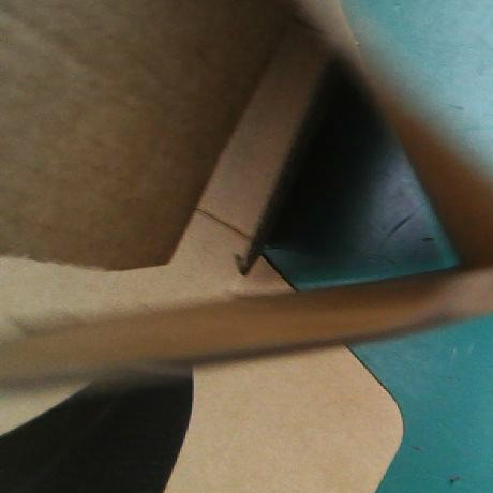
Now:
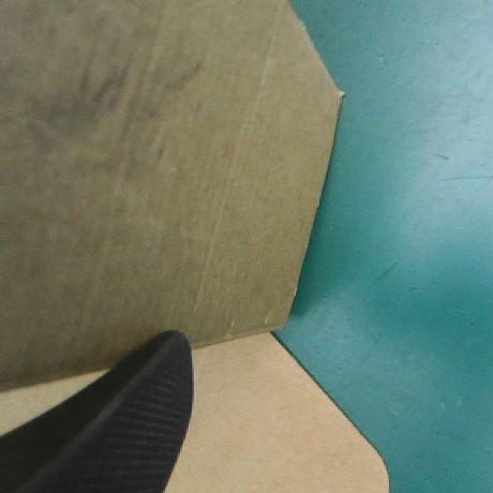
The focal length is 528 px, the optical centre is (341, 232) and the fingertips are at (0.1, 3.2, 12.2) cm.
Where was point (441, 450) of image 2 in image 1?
[451, 396]
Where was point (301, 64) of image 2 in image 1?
[327, 17]
